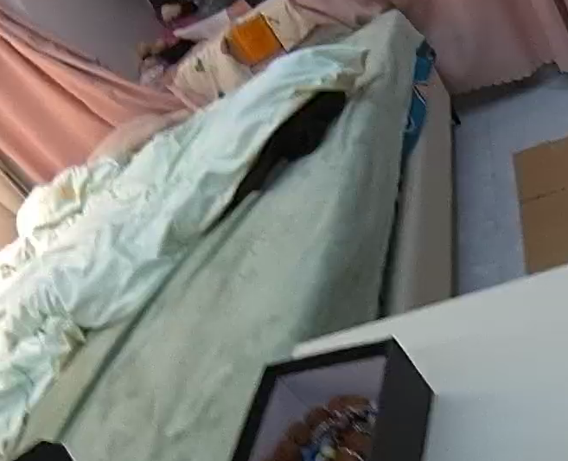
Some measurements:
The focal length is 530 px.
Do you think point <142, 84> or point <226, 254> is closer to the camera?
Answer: Point <226, 254>.
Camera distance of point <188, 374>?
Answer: ~540 mm.
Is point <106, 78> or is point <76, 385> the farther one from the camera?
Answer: Point <106, 78>.
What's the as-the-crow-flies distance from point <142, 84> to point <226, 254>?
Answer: ~1431 mm.
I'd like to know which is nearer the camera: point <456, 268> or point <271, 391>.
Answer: Point <271, 391>.
